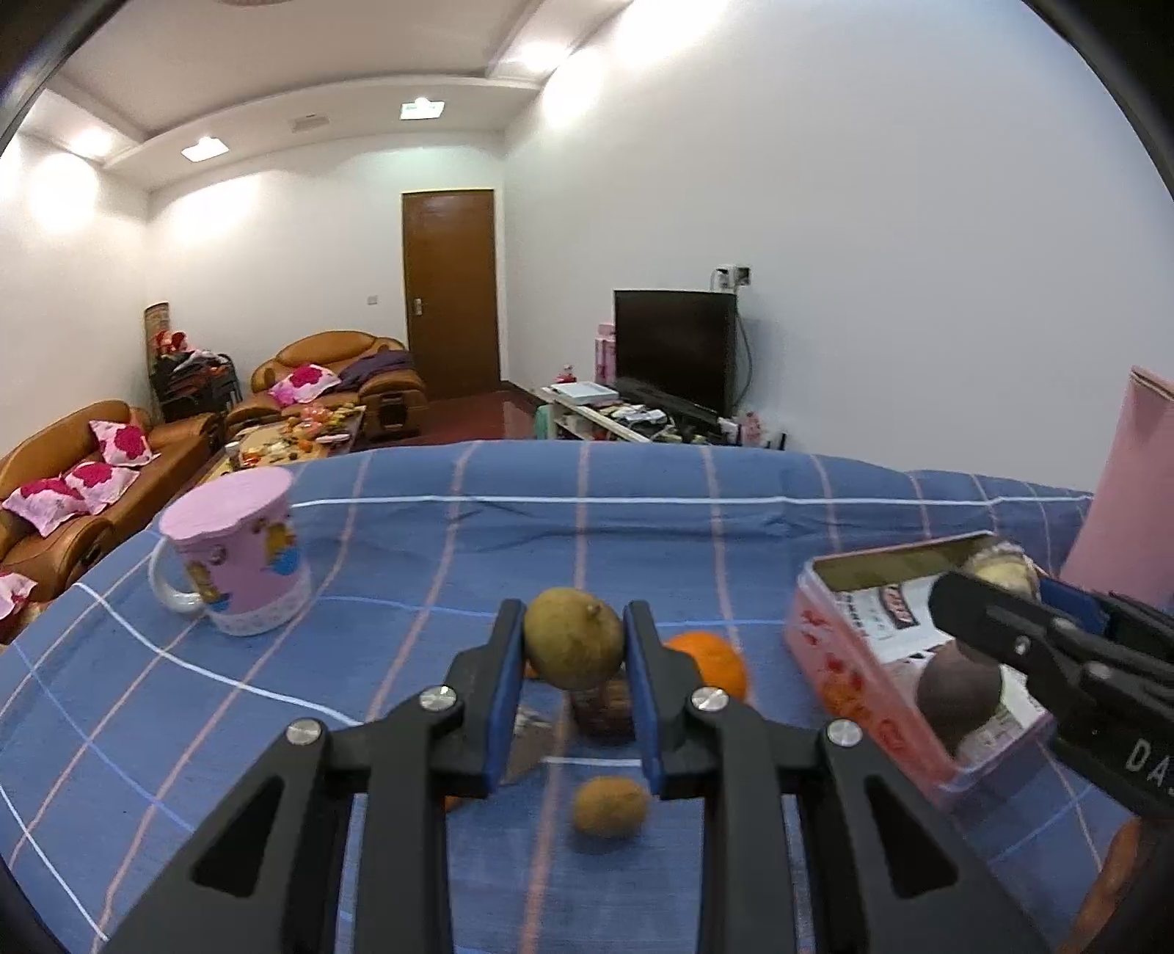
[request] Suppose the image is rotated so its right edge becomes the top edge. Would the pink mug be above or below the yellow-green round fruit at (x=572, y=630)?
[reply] below
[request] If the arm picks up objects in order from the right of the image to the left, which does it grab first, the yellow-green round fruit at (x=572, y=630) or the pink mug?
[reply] the yellow-green round fruit
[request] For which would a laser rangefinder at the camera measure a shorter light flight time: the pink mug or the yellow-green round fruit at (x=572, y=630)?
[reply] the yellow-green round fruit
